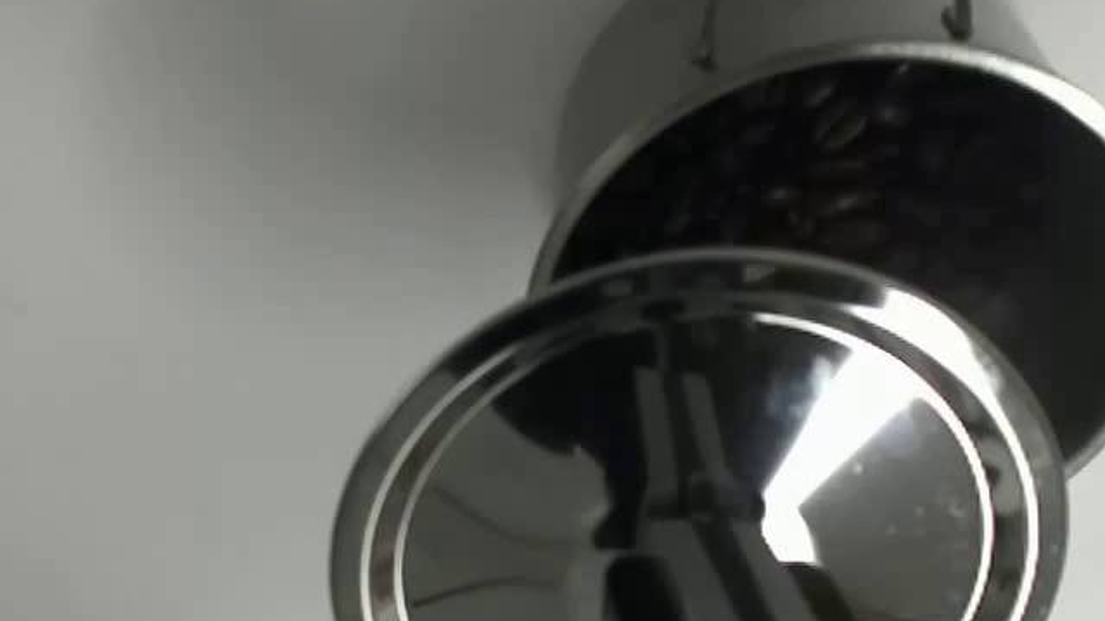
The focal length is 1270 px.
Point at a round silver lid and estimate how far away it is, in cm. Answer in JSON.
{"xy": [881, 424], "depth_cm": 18.0}
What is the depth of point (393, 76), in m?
0.253
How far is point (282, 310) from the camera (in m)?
0.289
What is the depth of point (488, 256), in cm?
27.7
